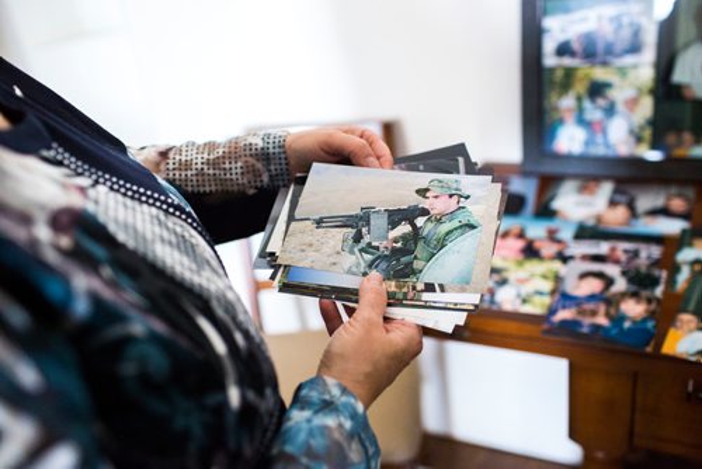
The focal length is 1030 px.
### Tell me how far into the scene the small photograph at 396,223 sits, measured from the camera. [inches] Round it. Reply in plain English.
The small photograph at 396,223 lies at roughly 32 in from the camera.

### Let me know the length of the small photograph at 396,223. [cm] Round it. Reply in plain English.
Lengthwise, the small photograph at 396,223 comes in at around 16 cm.

